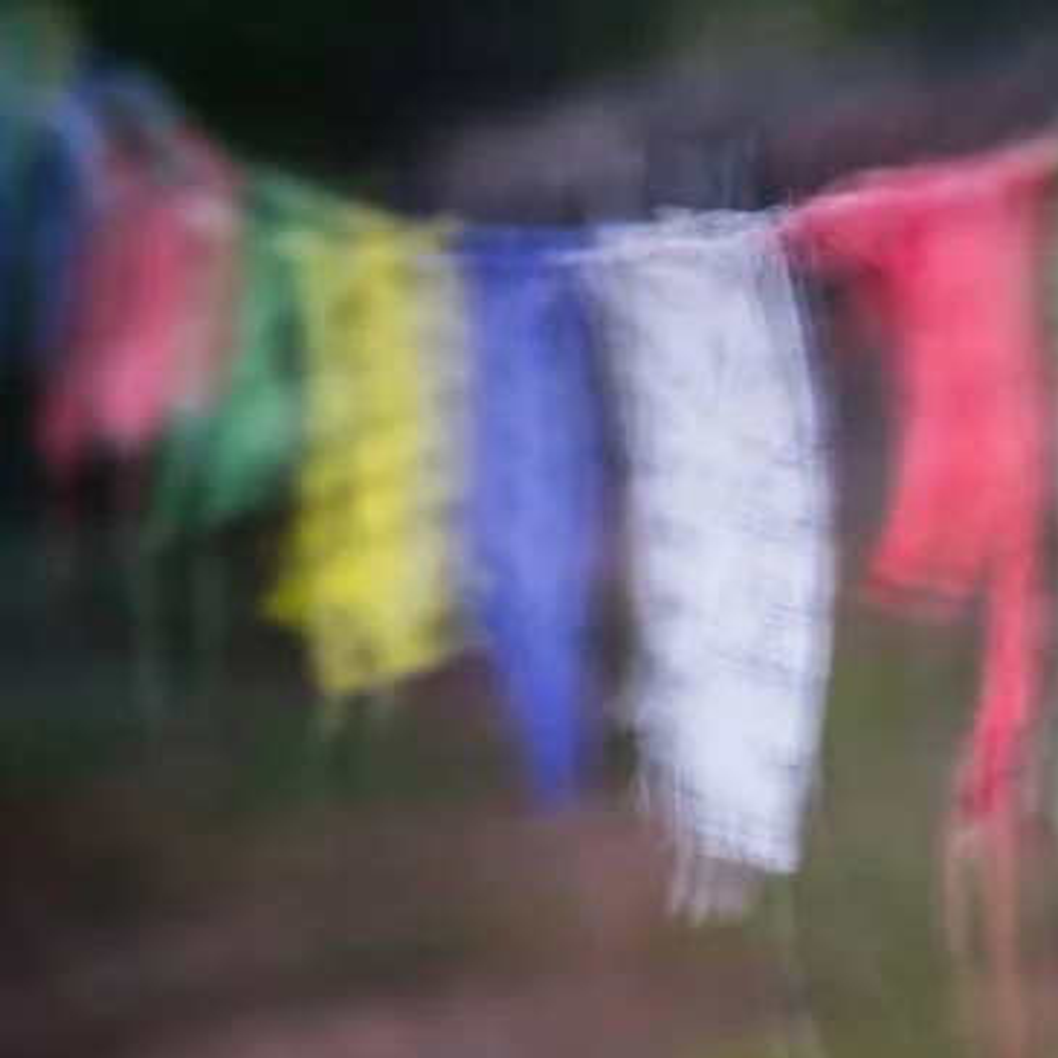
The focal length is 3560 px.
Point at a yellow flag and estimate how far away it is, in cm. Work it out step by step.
Location: (369, 462)
Opposite edges: (363, 213), (369, 688)
Size in pixels = sqrt((369 - 363)^2 + (688 - 213)^2) = 475 px
Real size ≈ 20.5 cm
Distance = focal length * real size / size in pixels = 3560 * 20.5 / 475 = 153.6 cm
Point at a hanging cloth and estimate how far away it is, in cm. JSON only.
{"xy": [963, 488], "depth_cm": 118.7}
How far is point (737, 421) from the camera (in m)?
1.276
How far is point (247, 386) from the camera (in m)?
1.661
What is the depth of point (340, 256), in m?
1.497
